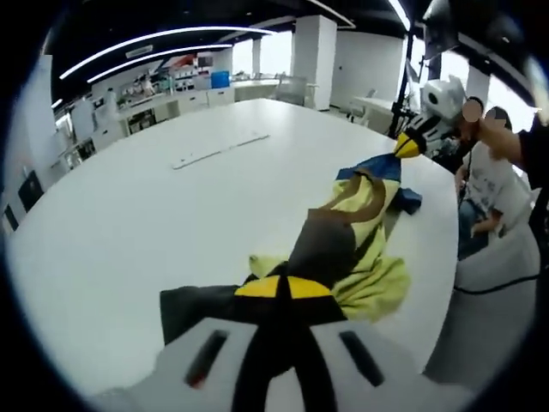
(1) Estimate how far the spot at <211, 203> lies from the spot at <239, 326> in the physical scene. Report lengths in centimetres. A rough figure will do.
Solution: approx. 26 cm
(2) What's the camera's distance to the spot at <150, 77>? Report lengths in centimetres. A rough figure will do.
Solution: approx. 326 cm
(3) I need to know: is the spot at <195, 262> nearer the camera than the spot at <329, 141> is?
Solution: yes
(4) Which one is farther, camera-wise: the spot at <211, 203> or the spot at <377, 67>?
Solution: the spot at <377, 67>
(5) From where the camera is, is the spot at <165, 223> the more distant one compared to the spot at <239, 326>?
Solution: yes
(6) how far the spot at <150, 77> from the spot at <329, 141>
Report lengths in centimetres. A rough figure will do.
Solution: approx. 596 cm
